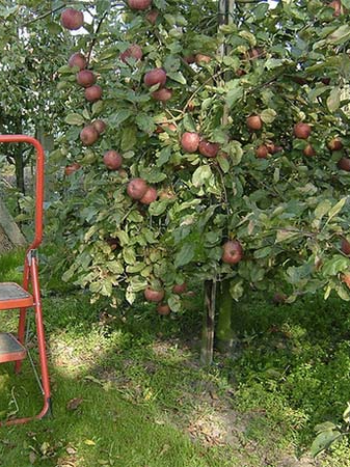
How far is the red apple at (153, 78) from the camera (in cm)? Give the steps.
Endpoints: (143, 77), (166, 77)
Real span ~ 9.5 cm
Span in pixels = 166 - 143 = 23 px
Focal length ~ 630 px
Depth = focal length * real span / span in pixels = 630 * 9.5 / 23 = 260.2 cm
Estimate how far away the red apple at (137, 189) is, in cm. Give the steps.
Endpoints: (137, 177), (137, 200)
Real span ~ 10.2 cm
Span in pixels = 200 - 177 = 23 px
Depth = focal length * real span / span in pixels = 630 * 10.2 / 23 = 279.4 cm
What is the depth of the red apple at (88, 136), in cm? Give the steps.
Endpoints: (80, 141), (96, 129)
Real span ~ 8.7 cm
Span in pixels = sqrt((96 - 80)**2 + (141 - 129)**2) = 20 px
Depth = focal length * real span / span in pixels = 630 * 8.7 / 20 = 274.1 cm
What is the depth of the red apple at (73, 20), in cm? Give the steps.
Endpoints: (60, 19), (84, 19)
Real span ~ 9.9 cm
Span in pixels = 84 - 60 = 24 px
Depth = focal length * real span / span in pixels = 630 * 9.9 / 24 = 259.9 cm
